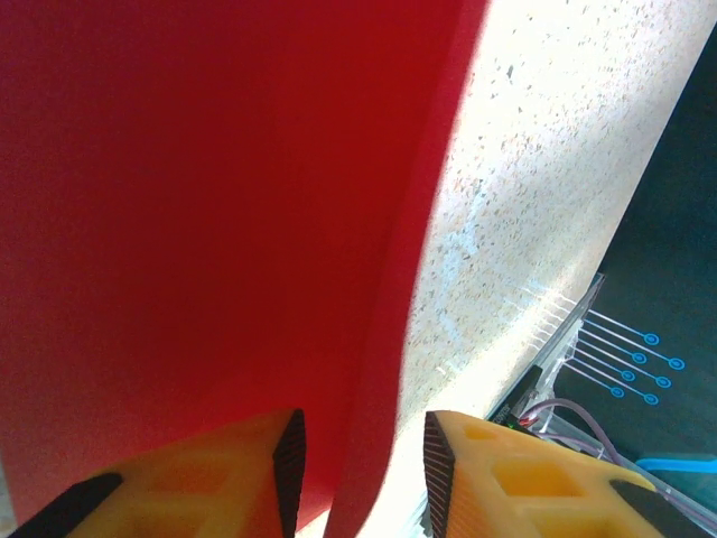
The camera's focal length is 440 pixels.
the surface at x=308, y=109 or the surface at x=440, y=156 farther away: surface at x=440, y=156
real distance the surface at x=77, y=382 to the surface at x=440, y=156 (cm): 10
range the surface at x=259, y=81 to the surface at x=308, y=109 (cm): 1
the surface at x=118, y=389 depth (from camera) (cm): 7
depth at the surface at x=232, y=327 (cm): 8
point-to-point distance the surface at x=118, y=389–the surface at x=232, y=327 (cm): 2
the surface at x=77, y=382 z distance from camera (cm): 6
